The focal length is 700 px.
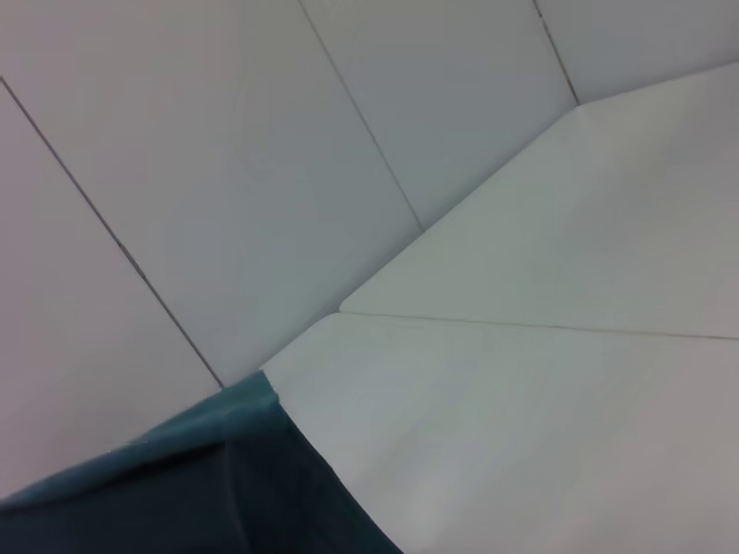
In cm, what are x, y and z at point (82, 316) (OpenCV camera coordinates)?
(-34.0, 4.2, 81.8)

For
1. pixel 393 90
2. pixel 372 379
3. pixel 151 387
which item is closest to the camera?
pixel 372 379

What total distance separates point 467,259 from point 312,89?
0.323m

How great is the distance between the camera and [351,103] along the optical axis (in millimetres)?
994

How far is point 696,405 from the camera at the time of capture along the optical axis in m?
0.434

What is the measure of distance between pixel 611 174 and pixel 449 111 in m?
0.319

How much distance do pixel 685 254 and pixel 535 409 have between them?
0.671ft

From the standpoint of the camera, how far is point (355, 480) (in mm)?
561

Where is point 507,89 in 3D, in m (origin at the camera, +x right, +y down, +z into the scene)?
(0.214, -0.312, 1.146)

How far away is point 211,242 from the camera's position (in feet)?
2.942

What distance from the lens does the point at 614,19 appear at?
3.470ft

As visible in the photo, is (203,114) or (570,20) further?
(570,20)

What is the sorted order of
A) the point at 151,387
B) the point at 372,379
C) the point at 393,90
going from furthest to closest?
1. the point at 393,90
2. the point at 151,387
3. the point at 372,379

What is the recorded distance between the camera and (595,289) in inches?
24.72

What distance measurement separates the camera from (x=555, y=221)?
819mm

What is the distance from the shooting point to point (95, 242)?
2.696 ft

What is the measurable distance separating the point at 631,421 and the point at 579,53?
851mm

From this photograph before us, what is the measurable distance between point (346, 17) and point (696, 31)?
1.591ft

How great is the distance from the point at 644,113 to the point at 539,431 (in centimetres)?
66.3

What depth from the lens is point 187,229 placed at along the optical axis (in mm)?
879

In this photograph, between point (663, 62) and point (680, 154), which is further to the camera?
point (663, 62)

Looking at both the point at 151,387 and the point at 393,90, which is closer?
the point at 151,387

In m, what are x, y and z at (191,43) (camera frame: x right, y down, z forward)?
(-0.227, -0.292, 0.867)
